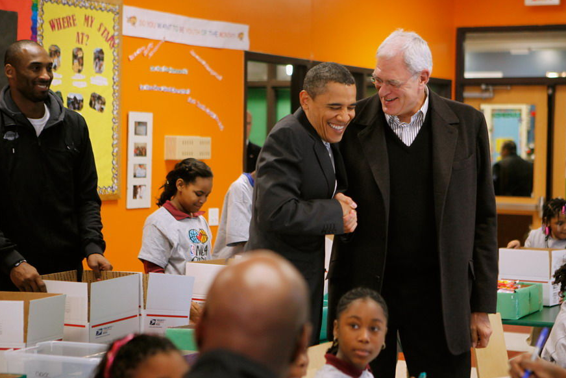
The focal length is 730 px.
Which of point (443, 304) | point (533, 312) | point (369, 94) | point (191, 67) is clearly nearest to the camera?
point (443, 304)

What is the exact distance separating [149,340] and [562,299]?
150 inches

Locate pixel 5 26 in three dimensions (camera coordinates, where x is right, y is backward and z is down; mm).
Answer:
(-1666, -4387, -973)

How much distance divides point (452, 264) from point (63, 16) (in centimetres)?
347

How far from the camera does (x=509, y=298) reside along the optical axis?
402 centimetres

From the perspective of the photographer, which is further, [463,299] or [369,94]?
[369,94]

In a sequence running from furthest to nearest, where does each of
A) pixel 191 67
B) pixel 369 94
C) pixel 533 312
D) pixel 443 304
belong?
pixel 369 94 → pixel 191 67 → pixel 533 312 → pixel 443 304

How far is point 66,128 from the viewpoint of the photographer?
312 cm

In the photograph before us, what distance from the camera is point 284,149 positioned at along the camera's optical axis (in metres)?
2.37

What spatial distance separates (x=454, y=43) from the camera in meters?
9.81

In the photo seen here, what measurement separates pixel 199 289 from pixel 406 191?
114cm

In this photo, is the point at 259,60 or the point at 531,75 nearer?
the point at 259,60

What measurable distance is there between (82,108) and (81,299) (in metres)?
2.79

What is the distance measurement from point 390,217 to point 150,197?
11.3 feet

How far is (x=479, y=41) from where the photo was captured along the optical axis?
9781mm

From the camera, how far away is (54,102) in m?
3.12

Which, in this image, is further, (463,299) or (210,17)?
(210,17)

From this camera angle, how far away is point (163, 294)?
2.83 m

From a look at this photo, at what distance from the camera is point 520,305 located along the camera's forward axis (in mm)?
4094

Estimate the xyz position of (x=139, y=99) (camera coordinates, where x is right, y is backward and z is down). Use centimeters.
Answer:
(-110, -561, -69)

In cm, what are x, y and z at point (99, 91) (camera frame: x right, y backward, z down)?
(-131, -523, -70)

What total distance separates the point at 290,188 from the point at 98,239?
118cm

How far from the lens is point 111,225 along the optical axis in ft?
17.6
